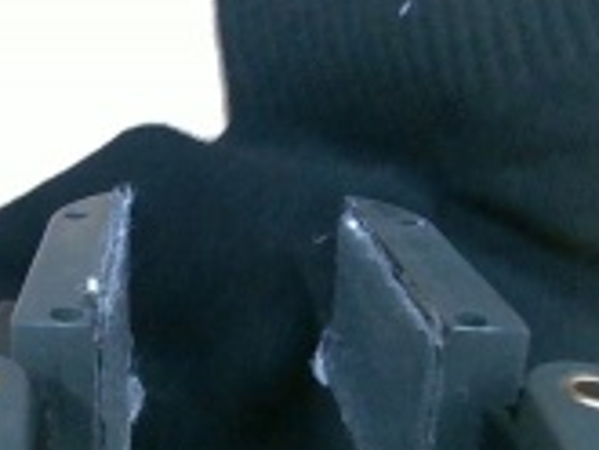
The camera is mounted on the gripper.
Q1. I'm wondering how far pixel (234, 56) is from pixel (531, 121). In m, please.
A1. Around 0.056 m.

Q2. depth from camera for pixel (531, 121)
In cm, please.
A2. It's roughly 13.5 cm from the lens.

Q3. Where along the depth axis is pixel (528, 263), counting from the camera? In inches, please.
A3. 5.3 in.

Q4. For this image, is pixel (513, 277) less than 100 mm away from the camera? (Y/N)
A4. N

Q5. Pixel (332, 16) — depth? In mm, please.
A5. Looks like 146 mm.

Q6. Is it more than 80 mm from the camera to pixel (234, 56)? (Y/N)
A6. Y

